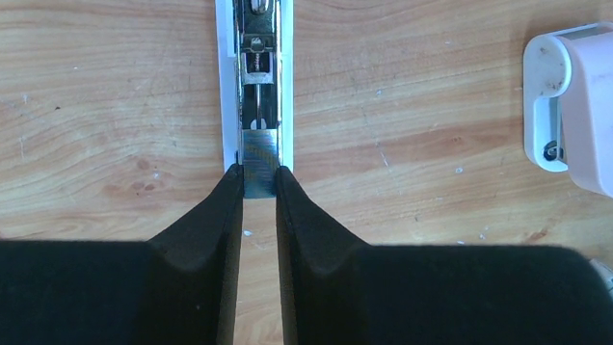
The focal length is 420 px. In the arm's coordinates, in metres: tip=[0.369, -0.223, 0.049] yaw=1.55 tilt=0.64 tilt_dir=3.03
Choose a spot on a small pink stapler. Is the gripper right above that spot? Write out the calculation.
Small pink stapler: pixel (586, 124)
Spot straight below the gripper: (254, 143)
Offset right in the image ≈ 0.124 m
Offset up in the image ≈ 0.018 m
Image right, in the arm's axes = (cos(yaw), sin(yaw)) = (cos(1.55), sin(1.55)) = (0.021, 1.000)
Image up, in the arm's axes = (-sin(yaw), cos(yaw)) = (-1.000, 0.021)
Move = offset right × image right + offset up × image up = 0.124 × (0.021, 1.000) + 0.018 × (-1.000, 0.021) = (-0.015, 0.124) m
Target = tip + move = (0.369, -0.223) + (-0.015, 0.124) = (0.354, -0.099) m
Distance to move = √((-0.015)² + 0.124²) = 0.125 m
Lined up (within 0.02 m)? 0.125 ≥ 0.02, so no
